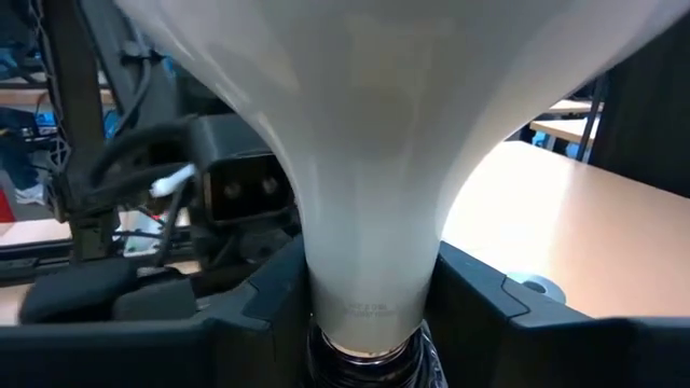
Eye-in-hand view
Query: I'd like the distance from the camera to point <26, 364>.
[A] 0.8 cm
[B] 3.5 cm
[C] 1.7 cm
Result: B
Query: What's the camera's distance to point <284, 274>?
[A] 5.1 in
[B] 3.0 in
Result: B
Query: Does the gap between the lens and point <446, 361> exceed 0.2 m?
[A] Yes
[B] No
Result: B
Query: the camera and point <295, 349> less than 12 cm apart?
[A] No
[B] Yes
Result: B
